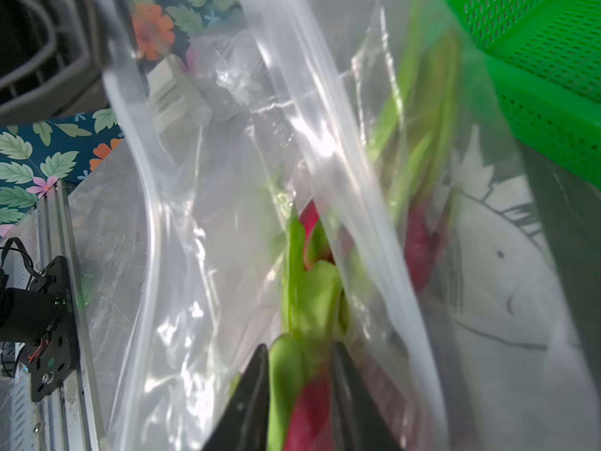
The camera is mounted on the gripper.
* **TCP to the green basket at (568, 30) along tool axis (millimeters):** 255
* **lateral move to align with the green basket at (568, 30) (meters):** right by 0.277
